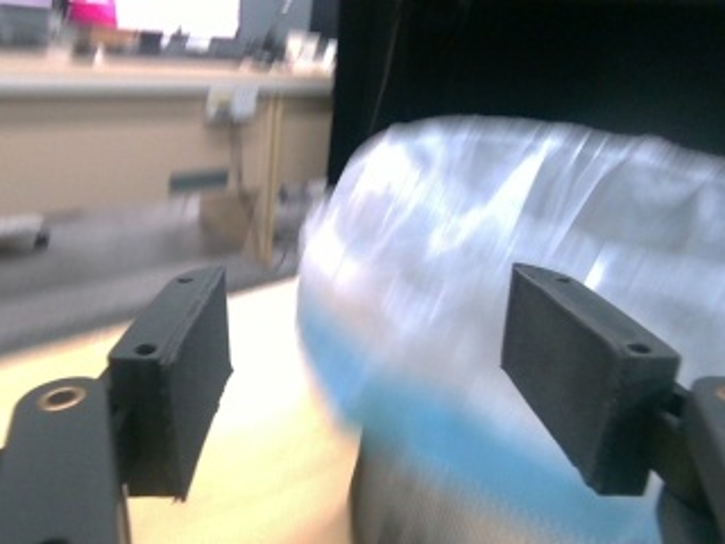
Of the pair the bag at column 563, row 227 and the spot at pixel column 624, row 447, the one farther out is the bag at column 563, row 227.
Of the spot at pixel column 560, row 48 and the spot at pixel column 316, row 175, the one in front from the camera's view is the spot at pixel column 560, row 48.
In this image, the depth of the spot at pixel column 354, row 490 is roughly 0.358m.
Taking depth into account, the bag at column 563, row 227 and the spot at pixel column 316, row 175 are 1.672m apart.
